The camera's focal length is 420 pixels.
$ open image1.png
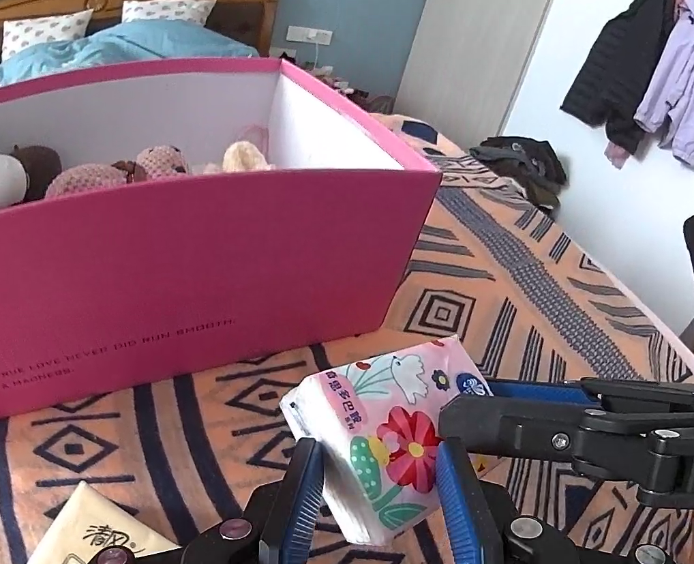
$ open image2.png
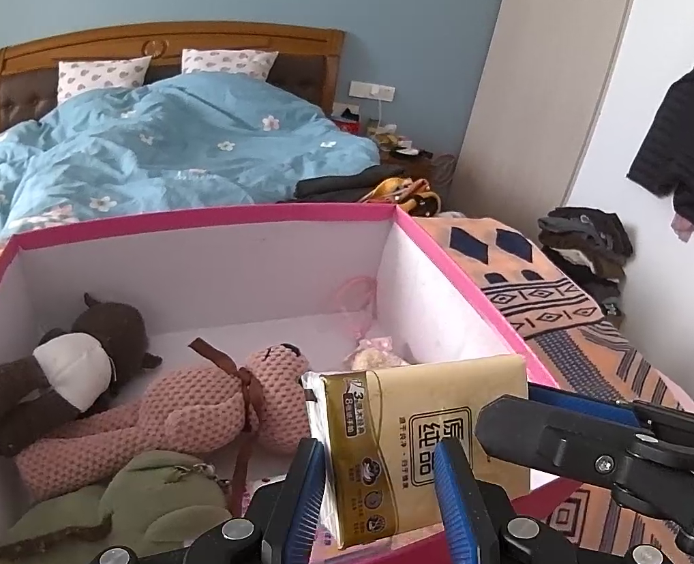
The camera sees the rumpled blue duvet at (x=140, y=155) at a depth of 38 in.
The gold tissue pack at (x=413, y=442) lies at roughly 5 in from the camera.
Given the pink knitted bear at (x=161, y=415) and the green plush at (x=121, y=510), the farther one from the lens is the pink knitted bear.
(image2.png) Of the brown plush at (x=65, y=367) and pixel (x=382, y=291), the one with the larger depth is pixel (x=382, y=291).
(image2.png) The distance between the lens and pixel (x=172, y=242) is 11 in.
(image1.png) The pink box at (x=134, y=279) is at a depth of 6 in.
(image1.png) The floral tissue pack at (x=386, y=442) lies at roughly 4 in from the camera.
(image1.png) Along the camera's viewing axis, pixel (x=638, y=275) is 49 in out.
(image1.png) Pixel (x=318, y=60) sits 81 in from the camera.
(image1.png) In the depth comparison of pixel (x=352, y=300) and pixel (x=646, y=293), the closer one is pixel (x=352, y=300).
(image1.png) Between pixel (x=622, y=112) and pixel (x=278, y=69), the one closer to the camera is pixel (x=278, y=69).
